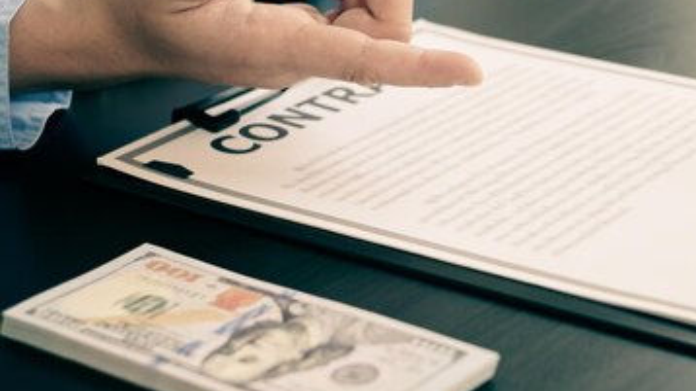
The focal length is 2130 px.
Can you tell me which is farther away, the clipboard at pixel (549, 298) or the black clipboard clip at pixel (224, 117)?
The black clipboard clip lies farther out.
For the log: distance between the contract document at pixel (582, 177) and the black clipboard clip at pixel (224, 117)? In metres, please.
Straight line: 0.168 m.
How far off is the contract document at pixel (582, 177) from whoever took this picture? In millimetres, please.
Depth: 830 mm.
